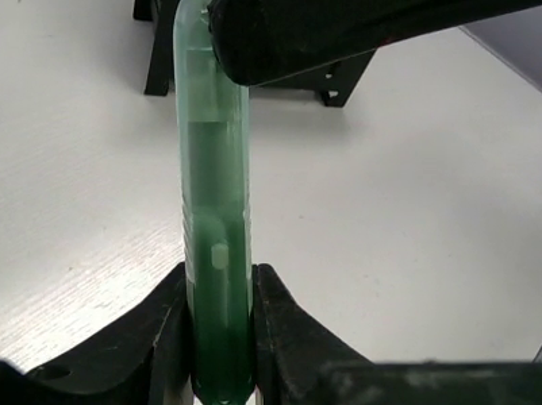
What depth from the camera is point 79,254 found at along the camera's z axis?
1.085 ft

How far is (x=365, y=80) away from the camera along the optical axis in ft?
1.799

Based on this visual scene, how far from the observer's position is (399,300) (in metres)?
0.393

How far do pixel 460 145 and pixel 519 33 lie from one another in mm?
266

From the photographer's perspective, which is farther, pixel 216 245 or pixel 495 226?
pixel 495 226

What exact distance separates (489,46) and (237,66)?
0.726 metres

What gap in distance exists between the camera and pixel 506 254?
0.460 metres

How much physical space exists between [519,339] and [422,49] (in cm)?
35.4

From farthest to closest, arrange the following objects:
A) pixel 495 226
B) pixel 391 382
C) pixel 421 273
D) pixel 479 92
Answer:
1. pixel 479 92
2. pixel 495 226
3. pixel 421 273
4. pixel 391 382

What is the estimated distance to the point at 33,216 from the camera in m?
0.336

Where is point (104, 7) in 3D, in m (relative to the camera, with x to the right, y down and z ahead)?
(-0.154, -0.180, 0.484)

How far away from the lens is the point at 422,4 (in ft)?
0.277

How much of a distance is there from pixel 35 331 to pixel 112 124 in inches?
6.83

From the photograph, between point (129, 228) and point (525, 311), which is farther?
point (525, 311)

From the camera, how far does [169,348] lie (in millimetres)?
85

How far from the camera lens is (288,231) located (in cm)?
39.7

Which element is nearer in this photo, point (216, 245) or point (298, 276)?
point (216, 245)

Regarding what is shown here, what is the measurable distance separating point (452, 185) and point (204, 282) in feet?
1.403

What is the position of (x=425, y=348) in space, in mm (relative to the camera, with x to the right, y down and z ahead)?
(108, 103, 374)

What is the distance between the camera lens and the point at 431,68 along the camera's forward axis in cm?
60.3

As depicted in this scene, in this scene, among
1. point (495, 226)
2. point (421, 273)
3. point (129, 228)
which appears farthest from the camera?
point (495, 226)

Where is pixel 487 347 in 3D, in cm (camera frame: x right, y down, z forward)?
(15.9, 10.7, 39.3)

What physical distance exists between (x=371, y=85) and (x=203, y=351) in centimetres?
49.3
